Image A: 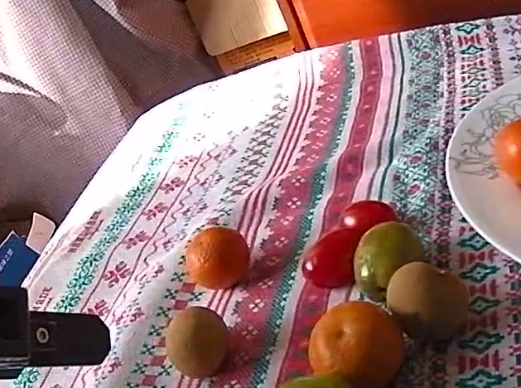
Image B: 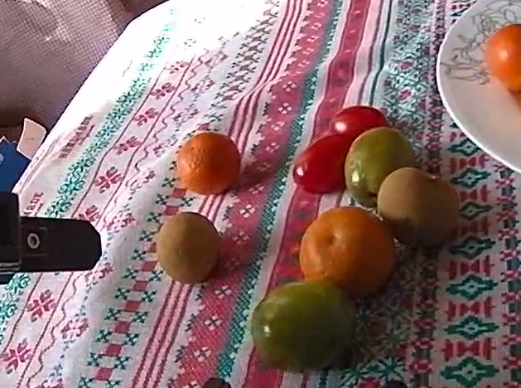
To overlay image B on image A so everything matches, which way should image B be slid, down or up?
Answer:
down
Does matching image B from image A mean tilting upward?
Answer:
no
